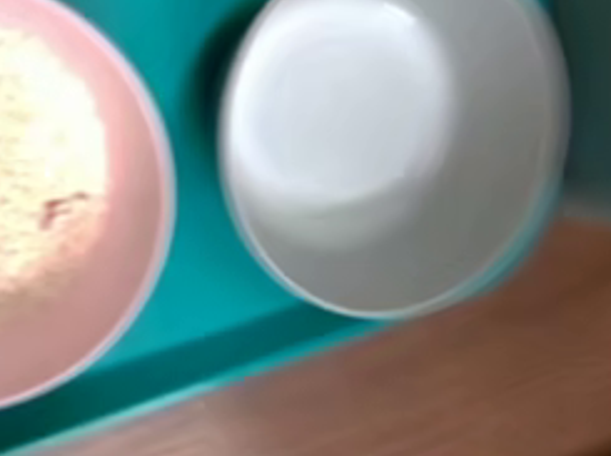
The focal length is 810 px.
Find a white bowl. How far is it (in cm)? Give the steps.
Location: (397, 80)
Opposite edges: (222, 116), (563, 134)
Size in the image = sqrt((563 - 222)**2 + (134 - 116)**2) = 341 px
True size ~ 11.5 cm
Depth = focal length * true size / size in the image = 810 * 11.5 / 341 = 27.3 cm
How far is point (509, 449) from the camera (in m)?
0.359
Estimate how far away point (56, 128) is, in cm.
24.8
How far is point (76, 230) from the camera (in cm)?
25.7
